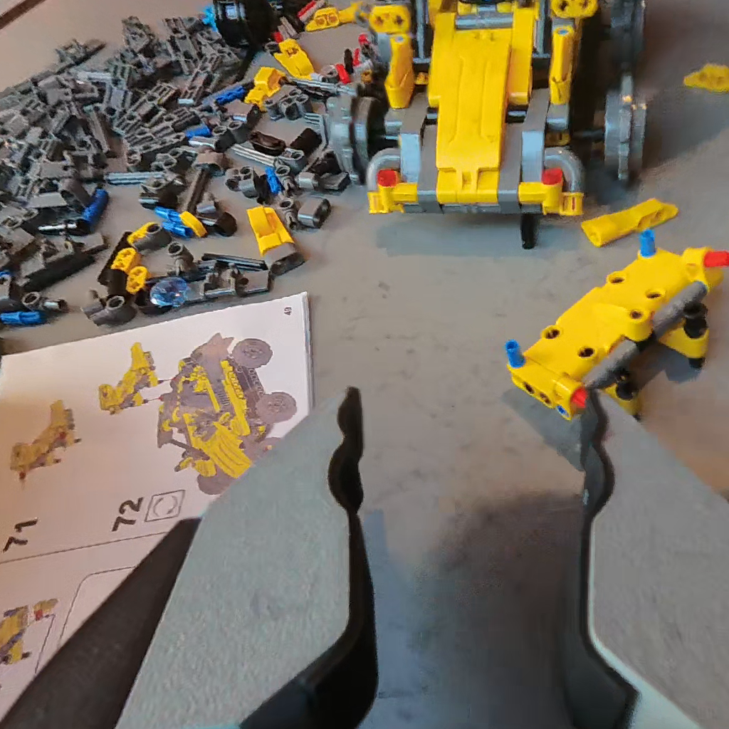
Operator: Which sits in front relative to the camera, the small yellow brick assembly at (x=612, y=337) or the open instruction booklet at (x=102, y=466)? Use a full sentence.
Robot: When the small yellow brick assembly at (x=612, y=337) and the open instruction booklet at (x=102, y=466) are compared by distance to the camera, the closer is the small yellow brick assembly.
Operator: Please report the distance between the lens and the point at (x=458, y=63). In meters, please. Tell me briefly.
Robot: The depth of the point at (x=458, y=63) is 0.236 meters.
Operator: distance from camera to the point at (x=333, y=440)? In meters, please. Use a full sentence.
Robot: The distance from the camera to the point at (x=333, y=440) is 0.112 meters.
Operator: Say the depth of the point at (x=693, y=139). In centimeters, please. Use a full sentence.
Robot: Relative to the camera, the point at (x=693, y=139) sits at a depth of 25.4 centimeters.
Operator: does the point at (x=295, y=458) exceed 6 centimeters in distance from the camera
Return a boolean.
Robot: True
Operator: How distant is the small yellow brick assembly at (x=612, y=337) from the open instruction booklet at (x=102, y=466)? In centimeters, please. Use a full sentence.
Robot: The vector from the open instruction booklet at (x=102, y=466) to the small yellow brick assembly at (x=612, y=337) has a length of 18.4 centimeters.
